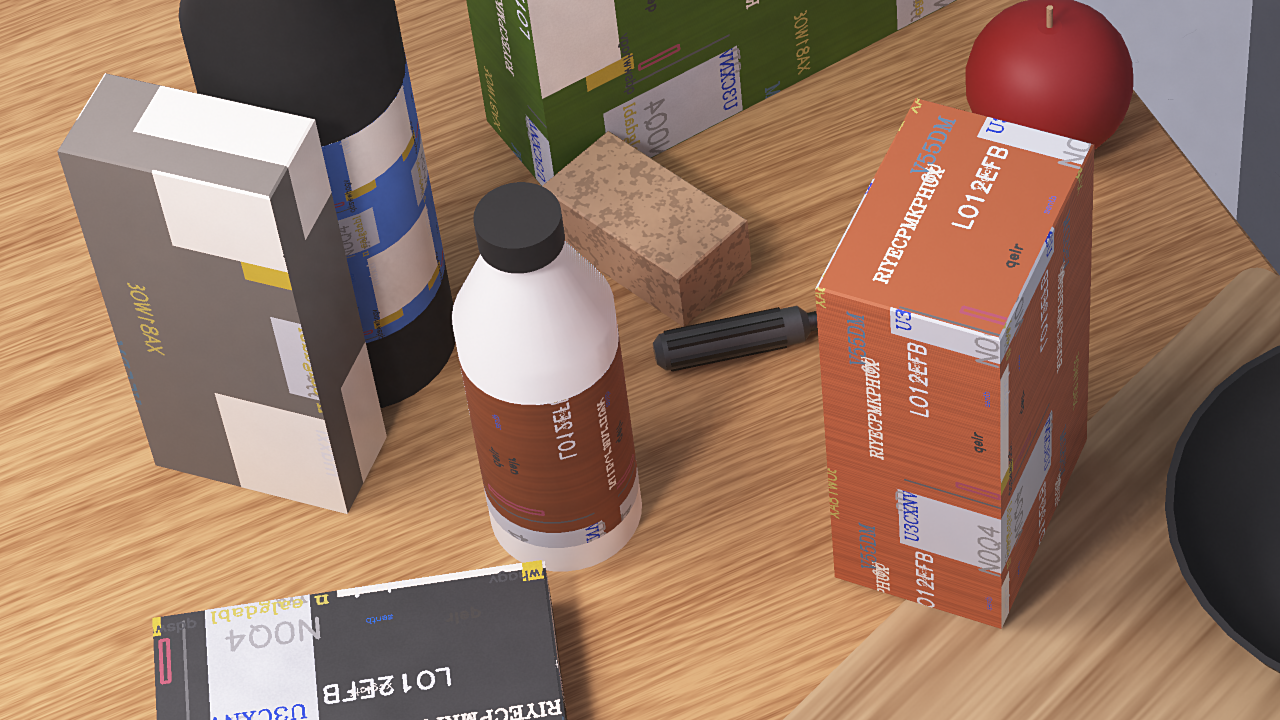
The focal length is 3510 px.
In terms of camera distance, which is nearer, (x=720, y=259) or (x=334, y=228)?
(x=334, y=228)

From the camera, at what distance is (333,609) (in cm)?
126.5

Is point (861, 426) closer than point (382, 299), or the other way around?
point (861, 426)

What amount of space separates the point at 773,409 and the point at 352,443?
161mm

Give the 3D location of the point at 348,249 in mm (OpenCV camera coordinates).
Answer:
(-107, -40, 1285)

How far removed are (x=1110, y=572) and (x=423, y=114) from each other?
362mm

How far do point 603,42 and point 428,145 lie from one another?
113 mm

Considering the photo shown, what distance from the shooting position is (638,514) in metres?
1.310

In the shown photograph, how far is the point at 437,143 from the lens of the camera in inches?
56.83

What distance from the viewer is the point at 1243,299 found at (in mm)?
1354

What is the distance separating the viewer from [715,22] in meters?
1.393

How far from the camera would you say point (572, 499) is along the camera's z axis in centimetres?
126.8

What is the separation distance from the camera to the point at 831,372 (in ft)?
3.909

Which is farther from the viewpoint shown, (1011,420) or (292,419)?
(292,419)

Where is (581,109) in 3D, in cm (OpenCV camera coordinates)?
(-2.3, -9.9, 138.3)

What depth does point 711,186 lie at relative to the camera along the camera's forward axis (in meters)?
1.416

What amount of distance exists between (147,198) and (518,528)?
0.188 metres
